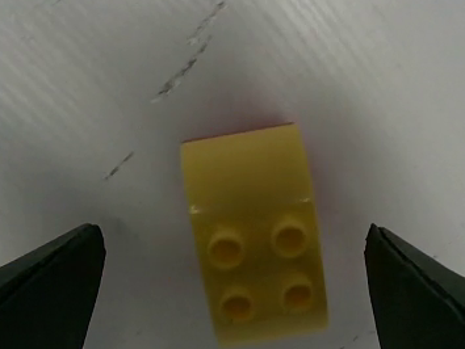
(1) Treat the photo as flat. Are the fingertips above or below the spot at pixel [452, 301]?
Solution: Above.
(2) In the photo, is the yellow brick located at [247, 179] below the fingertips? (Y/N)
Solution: N.
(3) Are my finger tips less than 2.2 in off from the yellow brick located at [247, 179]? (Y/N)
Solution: Y.
